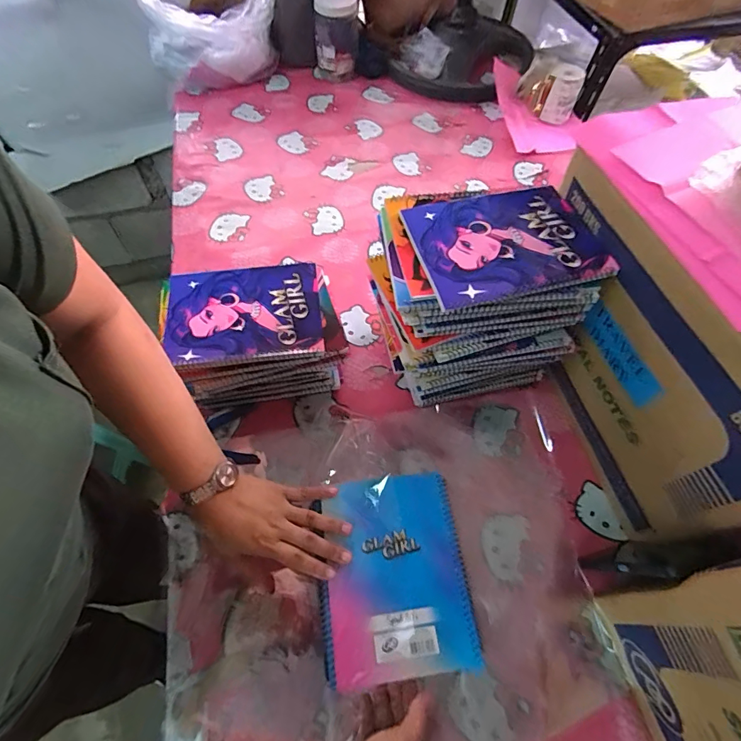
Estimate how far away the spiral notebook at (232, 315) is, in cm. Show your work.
Endpoints: (163, 325), (322, 310)
Physical size ~ 20.9 cm
Apparent size = sqrt((322 - 163)**2 + (325 - 310)**2) = 160 px
Focal length ~ 420 px
Depth = focal length * physical size / apparent size = 420 * 20.9 / 160 = 54.9 cm
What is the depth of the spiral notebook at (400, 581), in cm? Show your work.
Endpoints: (367, 480), (403, 680)
Physical size ~ 22.3 cm
Apparent size = sqrt((403 - 367)**2 + (680 - 480)**2) = 203 px
Depth = focal length * physical size / apparent size = 420 * 22.3 / 203 = 46.1 cm
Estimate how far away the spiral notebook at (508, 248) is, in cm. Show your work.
Endpoints: (420, 265), (589, 230)
Physical size ~ 19.2 cm
Apparent size = sqrt((589 - 420)**2 + (265 - 230)**2) = 173 px
Depth = focal length * physical size / apparent size = 420 * 19.2 / 173 = 46.6 cm
